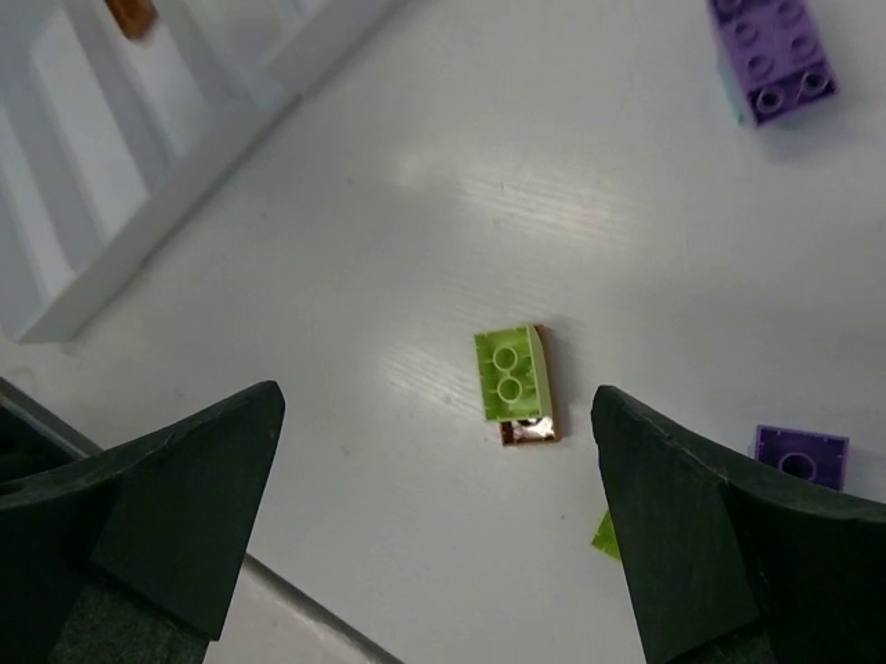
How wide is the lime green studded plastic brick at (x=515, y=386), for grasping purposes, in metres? About 0.034 metres
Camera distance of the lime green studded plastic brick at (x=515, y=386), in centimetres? About 28.2 centimetres
